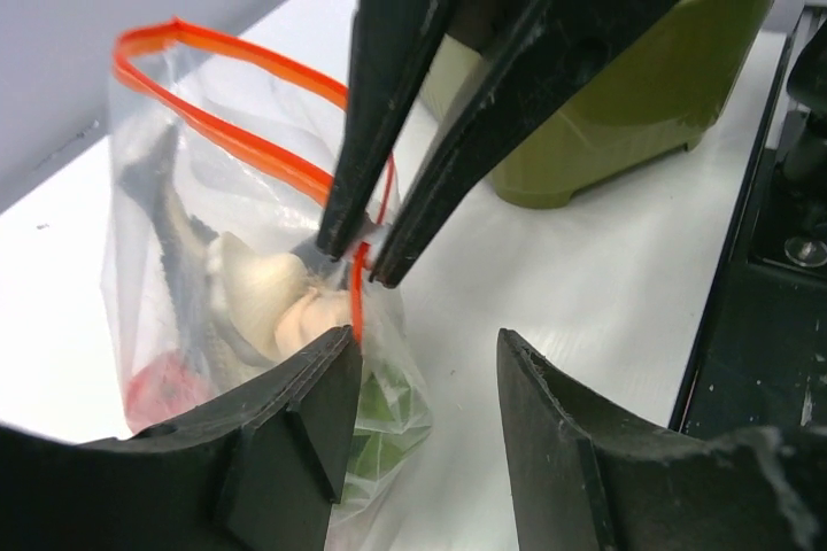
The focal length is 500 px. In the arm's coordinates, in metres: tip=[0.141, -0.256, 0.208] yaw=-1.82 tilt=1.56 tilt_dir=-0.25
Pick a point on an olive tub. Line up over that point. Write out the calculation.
Olive tub: at (593, 149)
Spot straight below the gripper: (480, 511)
Error right in the image ≈ 0.104 m
Error up in the image ≈ 0.247 m
Image right, in the arm's axes = (cos(yaw), sin(yaw)) = (cos(-1.82), sin(-1.82)) = (-0.247, -0.969)
Image up, in the arm's axes = (-sin(yaw), cos(yaw)) = (0.969, -0.247)
Move = error right × image right + error up × image up = 0.104 × (-0.247, -0.969) + 0.247 × (0.969, -0.247) = (0.214, -0.162) m
Target = tip + move = (0.141, -0.256) + (0.214, -0.162) = (0.355, -0.418) m
Length of the move = √(0.214² + (-0.162)²) = 0.268 m
Lined up already (within 0.02 m)? 0.268 ≥ 0.02, so no
